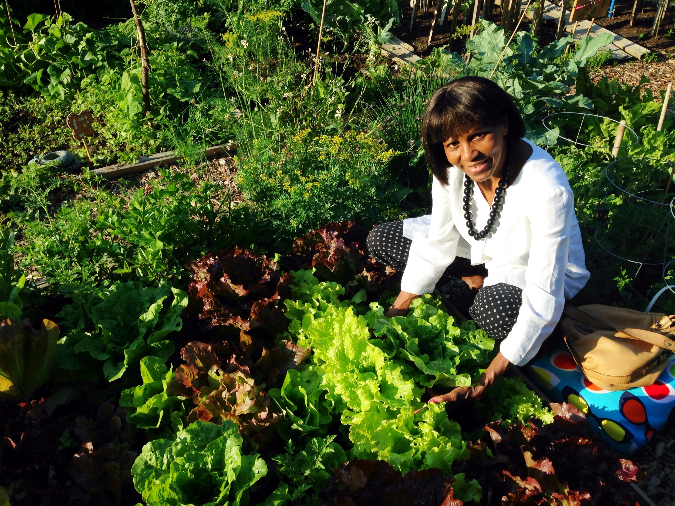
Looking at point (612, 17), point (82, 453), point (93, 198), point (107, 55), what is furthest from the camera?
point (612, 17)

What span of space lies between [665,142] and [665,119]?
576 mm

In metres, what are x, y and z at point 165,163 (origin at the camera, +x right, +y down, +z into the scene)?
(-1.47, -0.76, 4.43)

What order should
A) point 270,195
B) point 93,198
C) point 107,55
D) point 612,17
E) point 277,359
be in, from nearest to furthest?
point 277,359
point 270,195
point 93,198
point 107,55
point 612,17

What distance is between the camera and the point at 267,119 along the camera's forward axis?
4316mm

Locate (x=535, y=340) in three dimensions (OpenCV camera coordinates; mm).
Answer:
(878, 389, 2307)

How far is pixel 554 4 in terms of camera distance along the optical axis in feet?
21.8

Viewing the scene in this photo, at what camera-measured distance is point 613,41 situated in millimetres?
5883

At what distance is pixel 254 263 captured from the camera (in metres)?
2.87

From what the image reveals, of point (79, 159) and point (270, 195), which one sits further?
point (79, 159)

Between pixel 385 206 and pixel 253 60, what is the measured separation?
8.04 feet

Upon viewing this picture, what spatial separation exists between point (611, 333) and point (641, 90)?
11.1ft

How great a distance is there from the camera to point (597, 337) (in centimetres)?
248

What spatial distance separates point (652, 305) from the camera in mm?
2812

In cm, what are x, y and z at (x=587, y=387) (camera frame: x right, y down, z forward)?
(123, 66, 256)

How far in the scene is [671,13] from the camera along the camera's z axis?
643 cm

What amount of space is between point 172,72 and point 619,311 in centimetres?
412

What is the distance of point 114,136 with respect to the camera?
468cm

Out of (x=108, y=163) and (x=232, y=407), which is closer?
(x=232, y=407)

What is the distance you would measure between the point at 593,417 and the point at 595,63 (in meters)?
4.28

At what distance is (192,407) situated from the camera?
2.31 meters

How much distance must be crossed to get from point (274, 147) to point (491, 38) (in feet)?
6.36

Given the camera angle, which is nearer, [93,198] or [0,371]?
[0,371]
